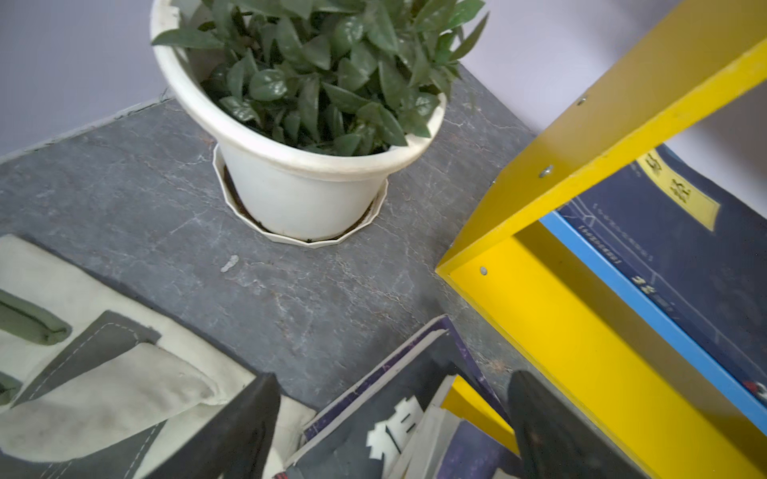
Input: Imagine a barrier running down the left edge of the frame. Which would be nearer to it sideways, the yellow title label near <688, 196> or the potted plant near <307, 122>?
Output: the potted plant
Input: If the robot kept only the right half of the image, would the yellow title label near <688, 196> still be visible?
Output: yes
Input: If the potted plant near <307, 122> and the yellow title label near <688, 196> were lined up directly in front of the lens without changing how far each is from it, which would be at least partly hidden, the potted plant near <307, 122> or the yellow title label near <688, 196>?
Output: the yellow title label
Input: For the yellow title label near <688, 196> and the potted plant near <307, 122> to be equally far from the camera by moving only the potted plant near <307, 122>, should the potted plant near <307, 122> go toward the camera or away from the camera?
Output: away from the camera
